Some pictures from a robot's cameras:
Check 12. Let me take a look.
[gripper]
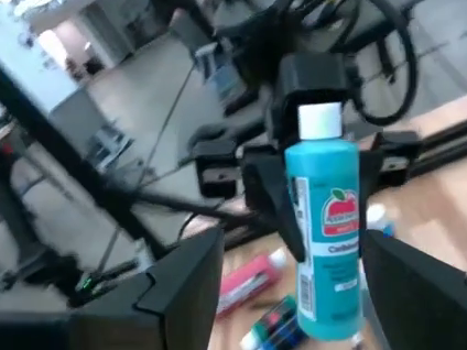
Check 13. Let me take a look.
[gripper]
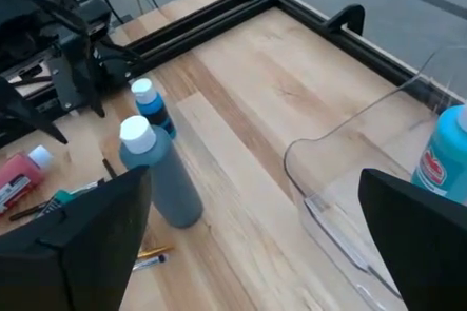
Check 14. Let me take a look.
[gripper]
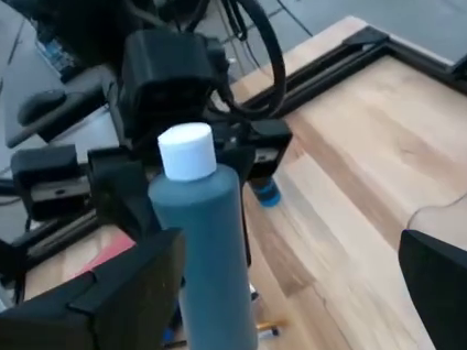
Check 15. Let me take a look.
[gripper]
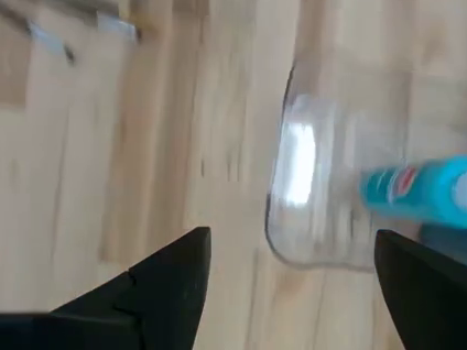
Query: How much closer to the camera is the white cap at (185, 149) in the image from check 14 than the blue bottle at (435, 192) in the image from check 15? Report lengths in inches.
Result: 2.9 inches
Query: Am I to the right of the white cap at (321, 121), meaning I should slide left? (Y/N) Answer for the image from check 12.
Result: N
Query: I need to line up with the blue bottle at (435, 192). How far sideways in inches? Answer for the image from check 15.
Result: right: 4.3 inches
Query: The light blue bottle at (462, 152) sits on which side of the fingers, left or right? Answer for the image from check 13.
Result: right
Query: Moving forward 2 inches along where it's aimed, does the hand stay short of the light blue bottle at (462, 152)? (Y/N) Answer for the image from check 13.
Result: Y
